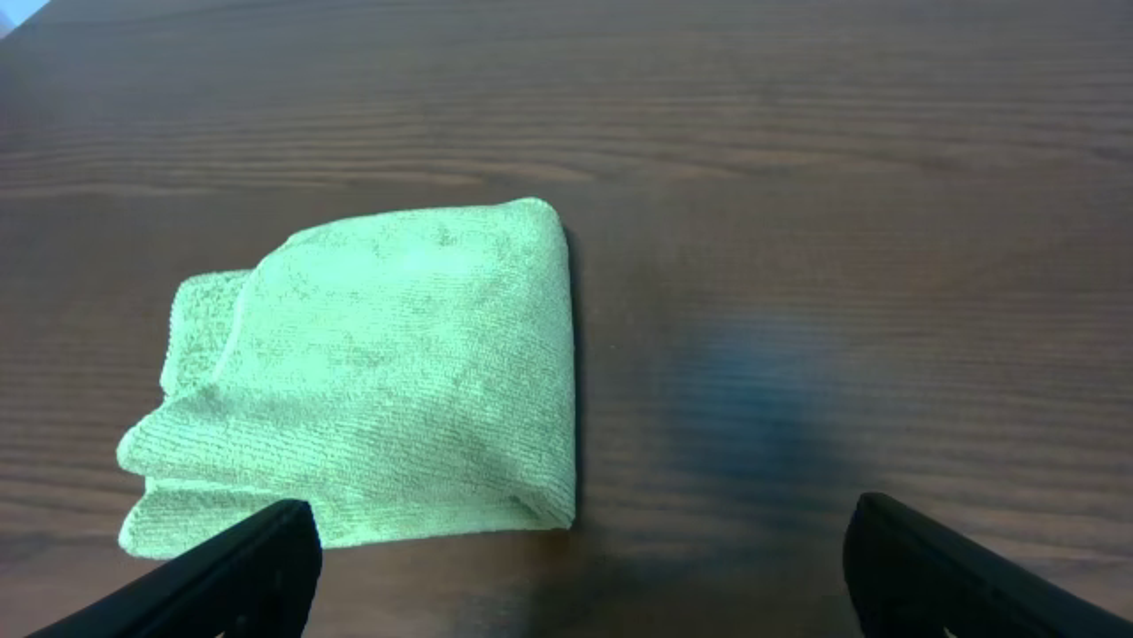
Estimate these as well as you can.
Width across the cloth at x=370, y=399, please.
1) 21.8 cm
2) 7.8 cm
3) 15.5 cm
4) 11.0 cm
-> 3)
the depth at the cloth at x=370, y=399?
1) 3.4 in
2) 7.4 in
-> 2)
